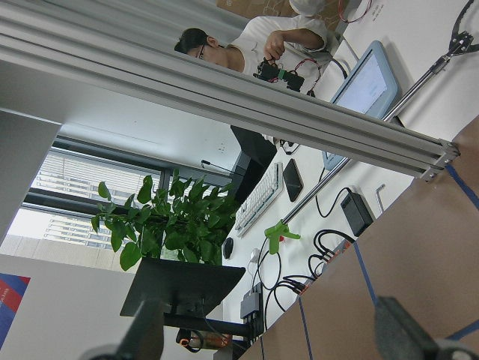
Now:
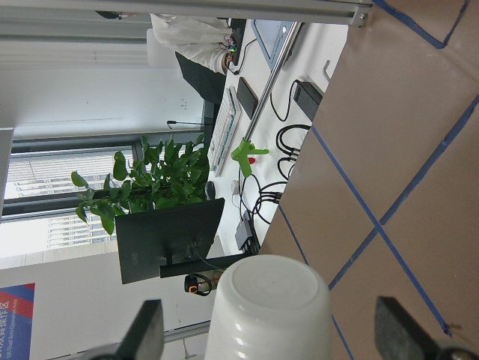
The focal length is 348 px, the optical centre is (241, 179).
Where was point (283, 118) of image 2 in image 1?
[324, 215]
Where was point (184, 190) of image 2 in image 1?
[198, 231]
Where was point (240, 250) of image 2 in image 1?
[242, 319]
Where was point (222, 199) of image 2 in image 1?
[243, 269]
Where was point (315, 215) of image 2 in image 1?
[335, 326]
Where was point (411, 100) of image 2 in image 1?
[460, 267]
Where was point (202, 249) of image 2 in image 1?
[207, 307]
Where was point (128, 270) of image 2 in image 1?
[131, 305]
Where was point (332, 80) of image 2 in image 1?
[386, 212]
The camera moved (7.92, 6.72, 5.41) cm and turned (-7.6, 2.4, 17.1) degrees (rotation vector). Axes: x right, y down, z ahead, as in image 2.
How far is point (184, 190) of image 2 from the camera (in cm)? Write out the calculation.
Same point in image 1: (198, 231)
Lens distortion: small
Without the rotation = (198, 231) rotated by (7.6, -2.4, -17.1) degrees = (194, 198)
Parallax in x = 194 - 184 = 10 px
Pixels from centre = 194 - 241 = -47 px
Depth = (focal length * move right - pixels from centre * move ahead) / parallax = (348 * 7.92 - (-47) * 5.41) / 10 = (2756.16 - (-254.27)) / 10 = 3010.43 / 10 = 301.0 cm
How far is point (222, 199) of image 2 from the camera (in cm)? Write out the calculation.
Same point in image 1: (243, 269)
Lens distortion: small
Without the rotation = (243, 269) rotated by (7.6, -2.4, -17.1) degrees = (248, 219)
Parallax in x = 248 - 222 = 26 px
Pixels from centre = 248 - 241 = 7 px
Depth = (focal length * move right - pixels from centre * move ahead) / parallax = (348 * 7.92 - 7 * 5.41) / 26 = (2756.16 - 37.87) / 26 = 2718.29 / 26 = 104.5 cm
